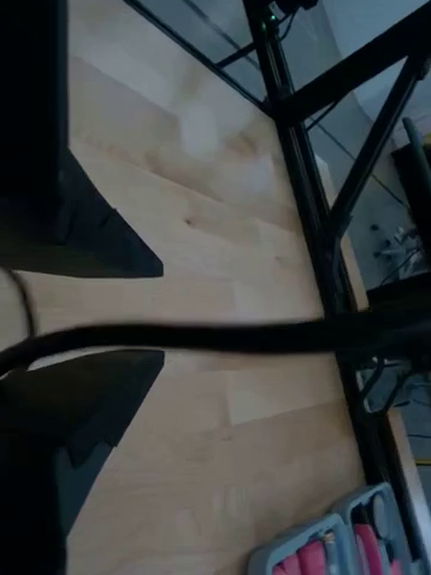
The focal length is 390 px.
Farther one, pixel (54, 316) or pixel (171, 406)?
pixel (171, 406)
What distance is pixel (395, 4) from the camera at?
388.0 cm
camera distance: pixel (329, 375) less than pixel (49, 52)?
no
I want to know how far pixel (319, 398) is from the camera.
43.3 cm
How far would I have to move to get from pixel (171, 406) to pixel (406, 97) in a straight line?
47.7 cm
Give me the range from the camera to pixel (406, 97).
49.0 cm
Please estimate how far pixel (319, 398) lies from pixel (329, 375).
4.4 cm
